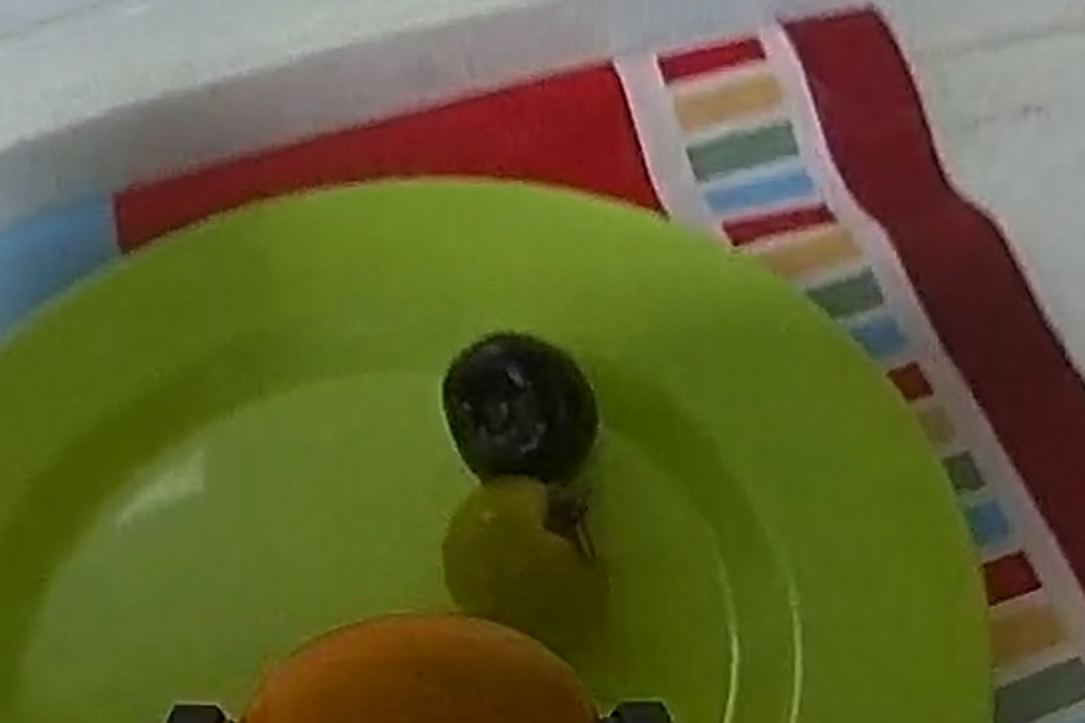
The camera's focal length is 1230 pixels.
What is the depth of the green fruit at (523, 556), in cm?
21.3
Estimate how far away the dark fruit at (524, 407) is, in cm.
22.1
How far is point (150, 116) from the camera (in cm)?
28.6
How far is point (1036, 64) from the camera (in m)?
0.300
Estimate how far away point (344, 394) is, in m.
0.260
